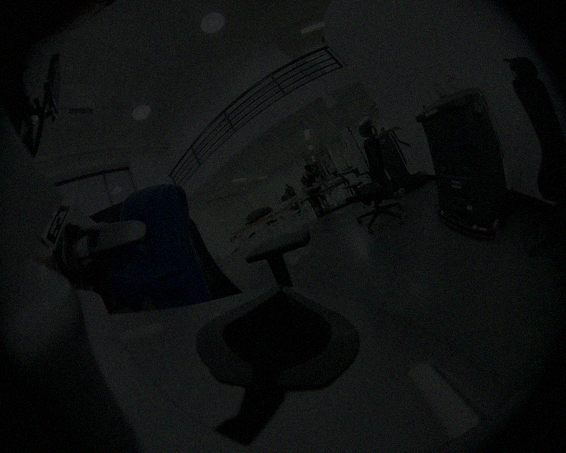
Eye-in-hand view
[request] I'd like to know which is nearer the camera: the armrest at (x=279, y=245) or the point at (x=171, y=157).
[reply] The armrest at (x=279, y=245)
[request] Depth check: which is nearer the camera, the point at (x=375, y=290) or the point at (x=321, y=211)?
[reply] The point at (x=375, y=290)
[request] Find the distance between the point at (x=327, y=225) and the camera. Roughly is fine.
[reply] 2.4 m
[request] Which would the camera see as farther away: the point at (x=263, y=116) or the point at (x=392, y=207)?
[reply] The point at (x=263, y=116)
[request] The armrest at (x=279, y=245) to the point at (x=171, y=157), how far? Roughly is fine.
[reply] 5.8 m
